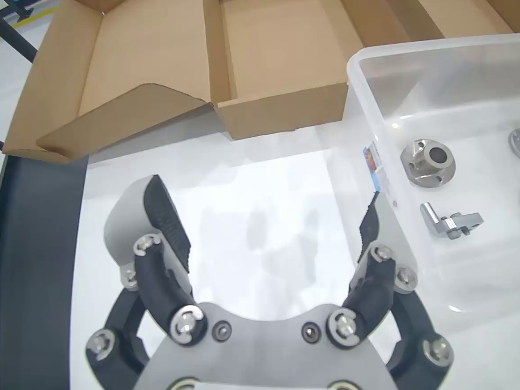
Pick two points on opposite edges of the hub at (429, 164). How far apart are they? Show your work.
True size: about 5.5 cm
Edges: (419, 139), (438, 186)
Size in the image = sqrt((438 - 419)^2 + (186 - 139)^2) = 51 px
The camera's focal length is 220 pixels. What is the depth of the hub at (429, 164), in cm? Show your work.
Depth = focal length * true size / size in the image = 220 * 5.5 / 51 = 23.7 cm
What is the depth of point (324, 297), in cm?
20.3
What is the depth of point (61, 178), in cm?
29.2
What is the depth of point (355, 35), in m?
0.295
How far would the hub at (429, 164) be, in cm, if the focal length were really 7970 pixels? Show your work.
Depth = focal length * true size / size in the image = 7970 * 5.5 / 51 = 859.5 cm
